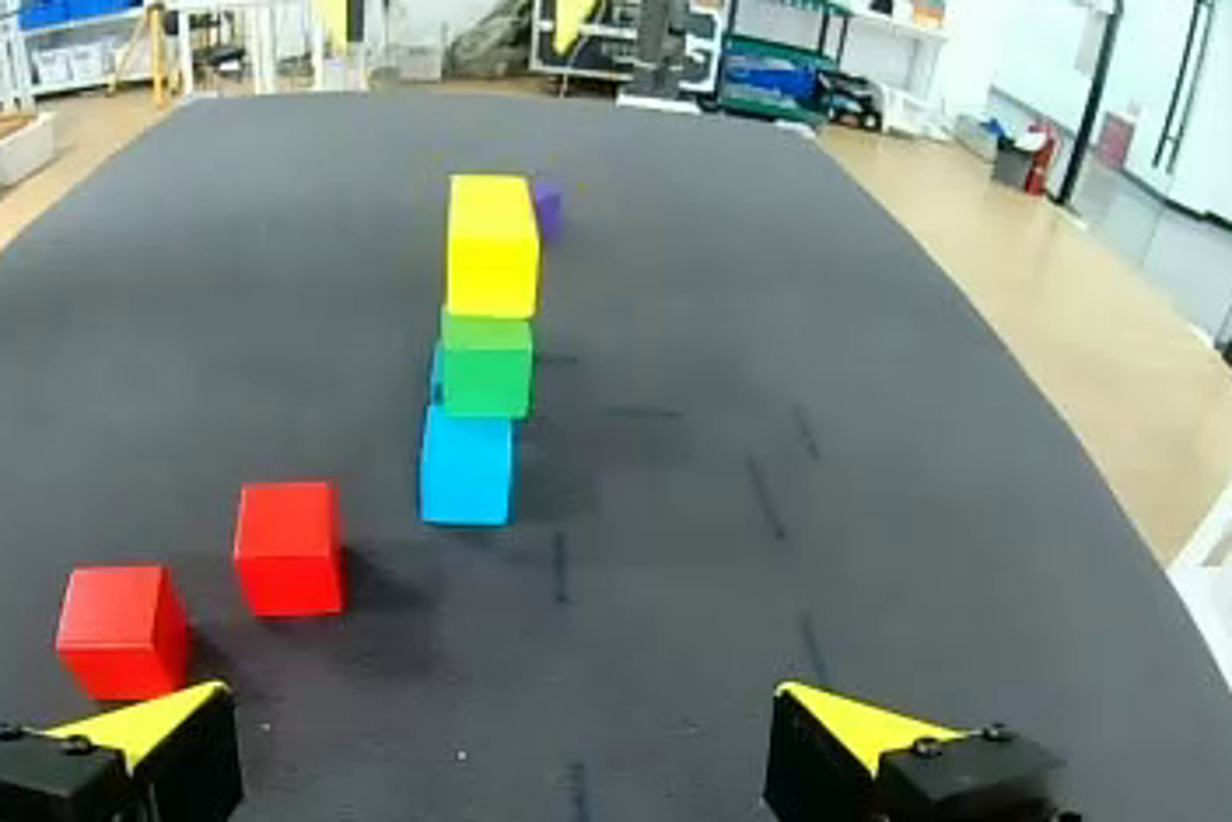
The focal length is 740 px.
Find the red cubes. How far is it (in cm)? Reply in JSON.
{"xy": [288, 547], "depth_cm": 20.7}
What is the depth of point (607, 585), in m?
0.243
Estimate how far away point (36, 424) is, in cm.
28.1
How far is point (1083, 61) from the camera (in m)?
3.057
